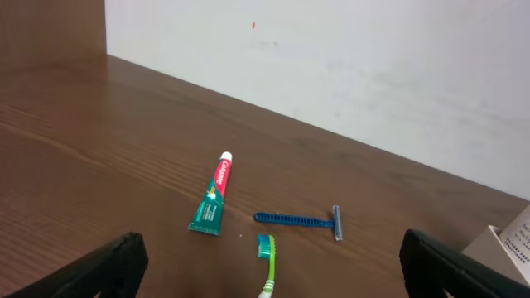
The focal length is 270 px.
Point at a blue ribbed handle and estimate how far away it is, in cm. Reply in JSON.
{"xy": [277, 218], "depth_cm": 33.6}
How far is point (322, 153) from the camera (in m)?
0.522
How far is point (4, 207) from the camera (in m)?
0.261
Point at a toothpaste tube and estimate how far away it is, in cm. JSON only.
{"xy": [204, 223], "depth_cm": 29.6}
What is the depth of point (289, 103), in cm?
61.2
